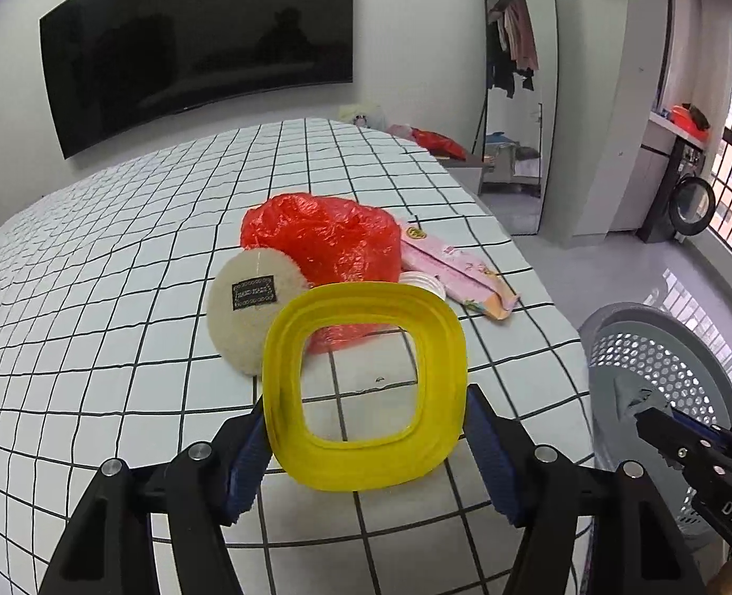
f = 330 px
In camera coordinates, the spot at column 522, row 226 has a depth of 1.59 metres.
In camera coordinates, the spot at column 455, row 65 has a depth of 1.15 metres.
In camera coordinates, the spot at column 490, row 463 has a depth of 0.08 metres.
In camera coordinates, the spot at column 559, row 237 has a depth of 1.55 metres.
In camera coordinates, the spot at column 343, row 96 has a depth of 1.21 metres.
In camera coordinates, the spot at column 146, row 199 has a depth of 0.37 metres.
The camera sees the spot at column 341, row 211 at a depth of 0.20 metres.
